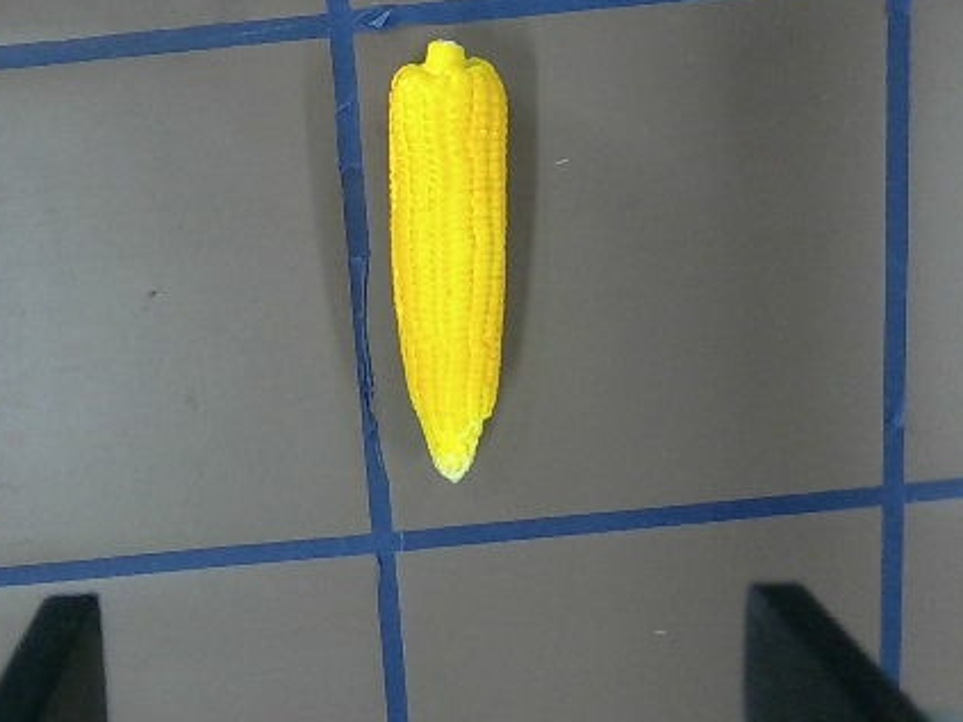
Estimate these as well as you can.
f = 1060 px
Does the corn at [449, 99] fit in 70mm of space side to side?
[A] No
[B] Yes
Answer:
[B]
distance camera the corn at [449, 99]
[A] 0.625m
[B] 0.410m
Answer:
[B]
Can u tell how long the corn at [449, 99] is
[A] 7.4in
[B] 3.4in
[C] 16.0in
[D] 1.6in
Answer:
[A]
